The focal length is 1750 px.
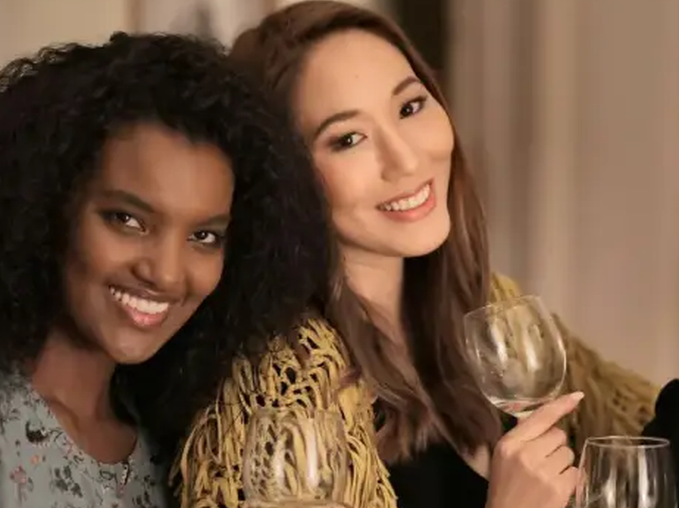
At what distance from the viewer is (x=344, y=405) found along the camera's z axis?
6.67ft

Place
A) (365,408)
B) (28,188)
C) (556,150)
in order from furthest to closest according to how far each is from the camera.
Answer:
(556,150) > (365,408) > (28,188)

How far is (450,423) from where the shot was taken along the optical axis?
2227mm

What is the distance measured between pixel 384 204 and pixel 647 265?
4.24 meters

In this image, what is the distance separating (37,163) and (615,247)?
4861 mm

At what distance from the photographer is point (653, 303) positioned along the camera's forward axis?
6.28m

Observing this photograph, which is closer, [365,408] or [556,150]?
[365,408]

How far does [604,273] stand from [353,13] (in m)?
4.29

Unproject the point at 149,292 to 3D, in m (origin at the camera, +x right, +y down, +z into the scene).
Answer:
(-0.19, 0.04, 1.74)

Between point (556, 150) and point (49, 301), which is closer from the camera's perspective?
point (49, 301)

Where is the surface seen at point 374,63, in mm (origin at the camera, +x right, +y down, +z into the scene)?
(44, -242, 2217)

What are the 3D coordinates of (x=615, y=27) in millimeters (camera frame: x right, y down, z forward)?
(1018, -839, 6403)

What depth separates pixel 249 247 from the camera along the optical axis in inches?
75.6

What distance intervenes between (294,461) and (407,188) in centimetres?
57

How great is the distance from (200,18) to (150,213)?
2.78m

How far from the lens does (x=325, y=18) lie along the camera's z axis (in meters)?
2.23

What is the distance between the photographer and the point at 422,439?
7.08ft

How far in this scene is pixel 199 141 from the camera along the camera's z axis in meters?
1.80

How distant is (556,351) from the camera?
1.97 meters

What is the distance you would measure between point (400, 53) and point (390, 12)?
16.3 feet

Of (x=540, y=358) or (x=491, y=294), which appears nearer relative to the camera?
(x=540, y=358)

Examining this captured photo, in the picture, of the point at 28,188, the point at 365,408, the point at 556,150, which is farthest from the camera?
the point at 556,150

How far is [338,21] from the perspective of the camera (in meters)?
2.25
